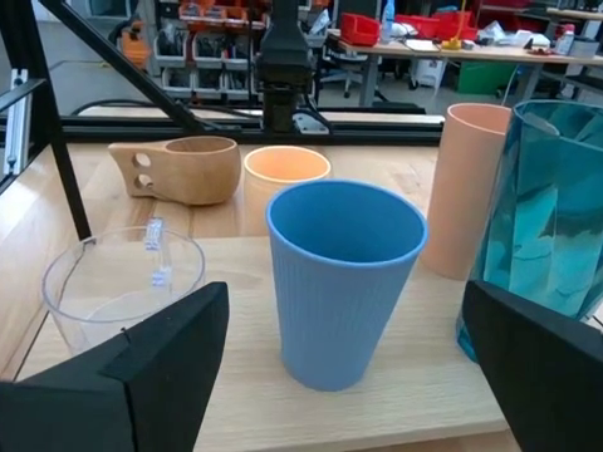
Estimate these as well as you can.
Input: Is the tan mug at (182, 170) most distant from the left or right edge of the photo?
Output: Right.
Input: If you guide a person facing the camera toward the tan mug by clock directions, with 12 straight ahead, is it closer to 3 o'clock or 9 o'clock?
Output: 3 o'clock.
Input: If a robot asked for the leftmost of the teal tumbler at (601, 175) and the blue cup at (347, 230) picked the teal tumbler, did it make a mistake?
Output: Yes.
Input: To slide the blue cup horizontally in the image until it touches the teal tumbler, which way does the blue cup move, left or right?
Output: Right.
